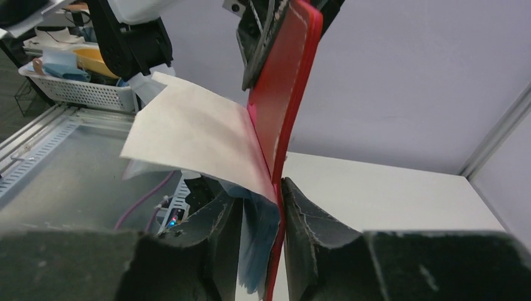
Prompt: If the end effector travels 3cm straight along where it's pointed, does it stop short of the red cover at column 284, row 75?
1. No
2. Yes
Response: 1.

